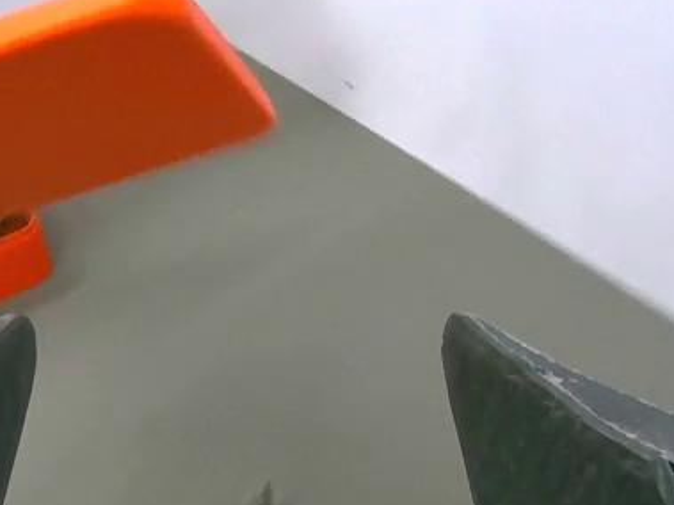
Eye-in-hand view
In the approach direction, what's the distance between the fingertips and the orange lid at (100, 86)? I need it in inches. Number only.
4.8
Sideways, where's the orange lid compared to the fingertips? I need it in inches.
left by 2.0
